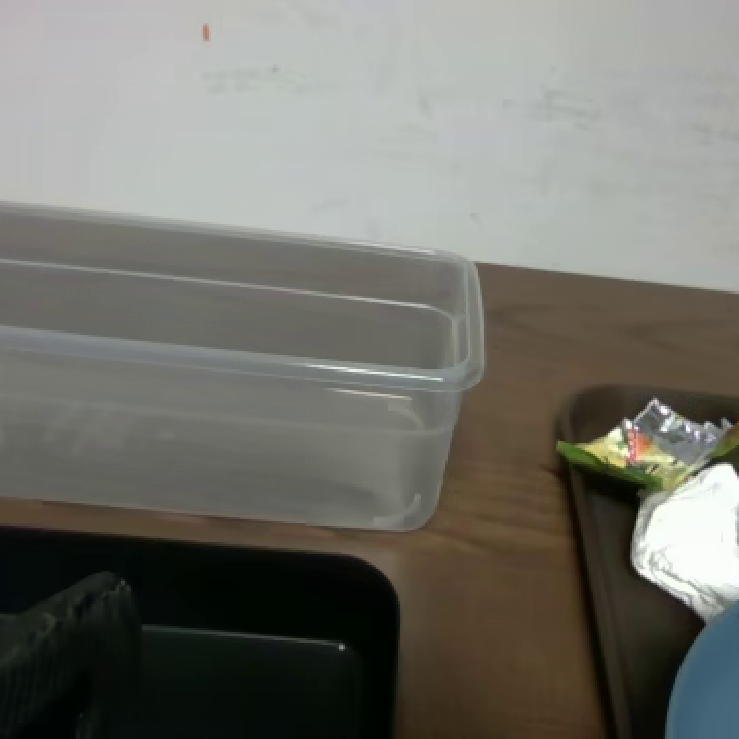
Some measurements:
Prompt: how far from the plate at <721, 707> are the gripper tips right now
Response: 194 millimeters

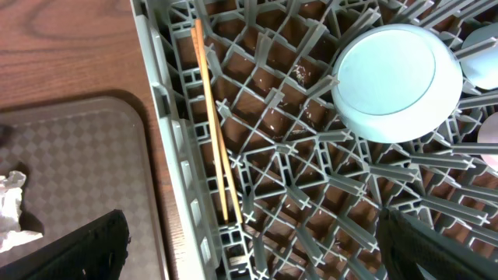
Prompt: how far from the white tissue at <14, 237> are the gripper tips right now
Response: 355 millimeters

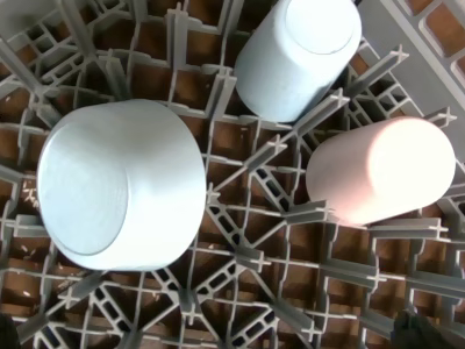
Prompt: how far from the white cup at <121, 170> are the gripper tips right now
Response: 130 millimeters

